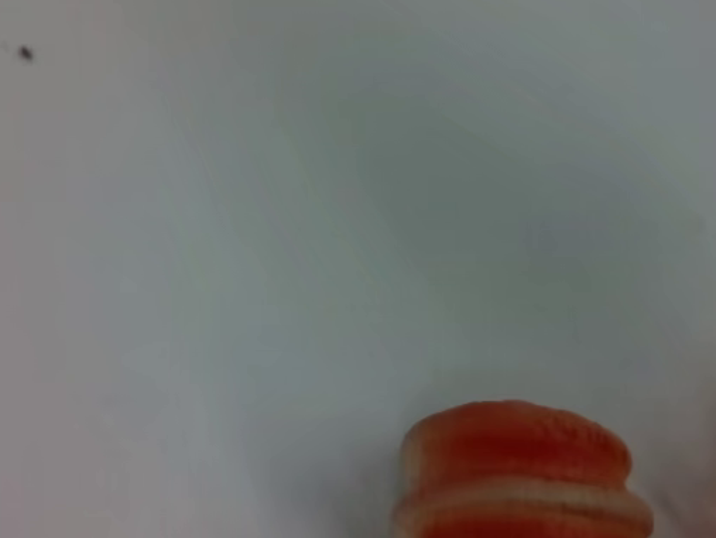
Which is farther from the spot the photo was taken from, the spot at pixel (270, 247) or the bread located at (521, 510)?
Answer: The spot at pixel (270, 247) is the more distant one.
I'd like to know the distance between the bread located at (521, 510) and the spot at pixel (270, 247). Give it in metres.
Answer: Somewhere around 0.105 metres.
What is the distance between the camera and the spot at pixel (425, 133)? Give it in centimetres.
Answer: 28.3 centimetres or so.
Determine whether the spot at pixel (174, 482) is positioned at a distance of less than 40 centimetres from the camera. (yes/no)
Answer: yes
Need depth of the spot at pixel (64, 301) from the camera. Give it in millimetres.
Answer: Its depth is about 235 millimetres.
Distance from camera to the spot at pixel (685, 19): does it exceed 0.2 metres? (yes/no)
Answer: yes
